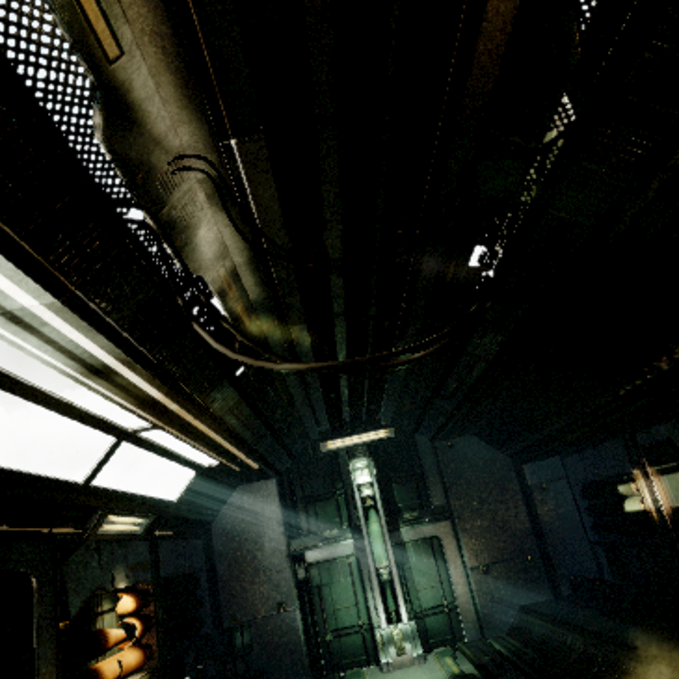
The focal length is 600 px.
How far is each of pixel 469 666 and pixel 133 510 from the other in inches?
264

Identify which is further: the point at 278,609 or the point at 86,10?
the point at 278,609

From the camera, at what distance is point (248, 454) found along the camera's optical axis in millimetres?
9966

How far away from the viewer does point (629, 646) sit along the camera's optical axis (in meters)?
7.87

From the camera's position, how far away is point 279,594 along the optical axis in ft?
42.3

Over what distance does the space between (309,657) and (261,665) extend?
0.98 metres

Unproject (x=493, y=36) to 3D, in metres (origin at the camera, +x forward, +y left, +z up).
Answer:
(3.03, -0.81, 1.60)

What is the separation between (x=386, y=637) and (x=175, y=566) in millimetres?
4321

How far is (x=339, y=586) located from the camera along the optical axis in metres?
12.9

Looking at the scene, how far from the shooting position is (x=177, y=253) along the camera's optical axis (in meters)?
3.07

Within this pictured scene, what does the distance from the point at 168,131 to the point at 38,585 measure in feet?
16.3

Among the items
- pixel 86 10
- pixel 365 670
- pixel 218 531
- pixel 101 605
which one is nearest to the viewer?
pixel 86 10

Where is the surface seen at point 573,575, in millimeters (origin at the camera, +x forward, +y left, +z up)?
(12139, -4685, -4675)

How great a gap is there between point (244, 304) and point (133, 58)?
3064 millimetres

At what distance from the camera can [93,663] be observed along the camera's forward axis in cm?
760

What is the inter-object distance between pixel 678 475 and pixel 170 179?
8.73m

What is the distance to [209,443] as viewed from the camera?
8.38 m

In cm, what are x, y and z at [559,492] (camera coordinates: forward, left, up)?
(1338, -488, -334)

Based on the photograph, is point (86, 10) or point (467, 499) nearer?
point (86, 10)

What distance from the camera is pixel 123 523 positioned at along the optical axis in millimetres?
8423

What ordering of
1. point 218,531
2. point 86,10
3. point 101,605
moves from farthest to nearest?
point 218,531, point 101,605, point 86,10

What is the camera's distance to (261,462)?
11.0 metres

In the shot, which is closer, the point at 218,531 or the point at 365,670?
the point at 365,670
